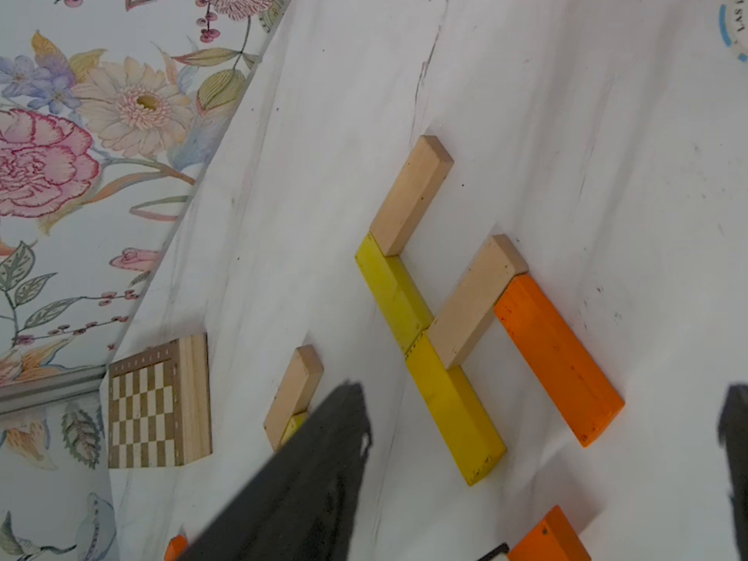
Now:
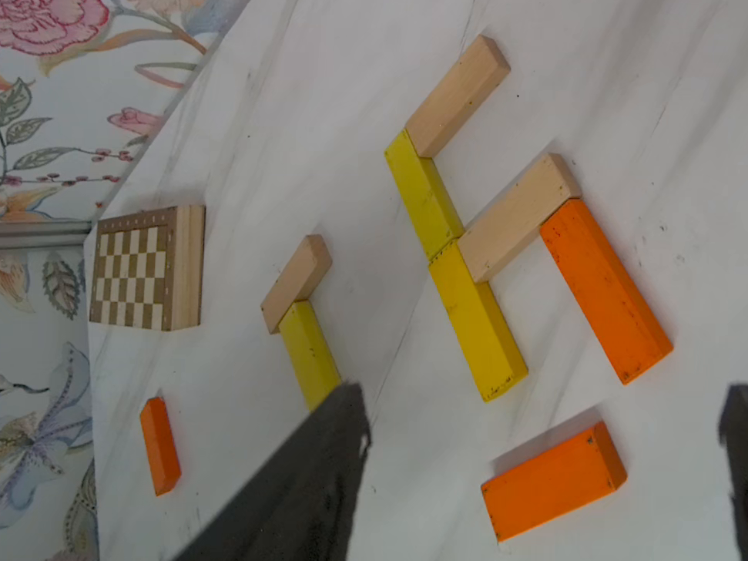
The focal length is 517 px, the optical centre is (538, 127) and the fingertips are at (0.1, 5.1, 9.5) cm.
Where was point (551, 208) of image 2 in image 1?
[501, 287]
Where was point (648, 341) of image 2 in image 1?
[598, 401]
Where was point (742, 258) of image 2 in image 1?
[668, 307]
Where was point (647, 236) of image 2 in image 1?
[587, 299]
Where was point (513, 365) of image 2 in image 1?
[490, 445]
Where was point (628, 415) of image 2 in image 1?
[594, 478]
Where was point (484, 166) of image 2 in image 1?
[442, 255]
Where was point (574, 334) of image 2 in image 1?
[539, 406]
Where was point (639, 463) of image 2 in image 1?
[612, 524]
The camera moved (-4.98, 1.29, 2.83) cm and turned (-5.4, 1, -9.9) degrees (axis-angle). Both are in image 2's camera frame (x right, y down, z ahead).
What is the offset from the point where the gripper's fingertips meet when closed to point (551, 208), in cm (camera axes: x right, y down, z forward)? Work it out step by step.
Same point in image 1: (501, 287)
Lens distortion: small
With the camera's turn undone = (501, 287) rotated by (5.4, -1, 9.9) degrees = (471, 226)
Disparity in x = 471 - 551 = -80 px
Pixels from centre = 471 - 538 = -67 px
Depth = (focal length · move right - pixels from centre · move ahead) / disparity = (517 · (-4.98) - (-67) · 2.83) / (-80) = (-2574.66 - (-189.61)) / (-80) = -2385.05 / (-80) = 29.8 cm
Right of the camera ≈ 0.8 cm
Down from the camera ≈ 4.3 cm
Offset = (right, down, depth) - fingertips = (0.8, 4.3, 29.8) - (0.1, 5.1, 9.5) = (0.7, -0.8, 20.3) cm
Between the fingers? no
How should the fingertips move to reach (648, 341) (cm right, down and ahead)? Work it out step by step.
Same point in image 1: (598, 401)
Lens distortion: small
With the camera's turn undone = (598, 401) rotated by (5.4, -1, 9.9) degrees = (545, 346)
Disparity in x = 545 - 648 = -103 px
Pixels from centre = 545 - 538 = 7 px
Depth = (focal length · move right - pixels from centre · move ahead) / disparity = (517 · (-4.98) - 7 · 2.83) / (-103) = (-2574.66 - 19.81) / (-103) = -2594.47 / (-103) = 25.2 cm
Right of the camera ≈ 5.3 cm
Down from the camera ≈ 9.7 cm
Offset = (right, down, depth) - fingertips = (5.3, 9.7, 25.2) - (0.1, 5.1, 9.5) = (5.2, 4.6, 15.7) cm
Between the fingers? no
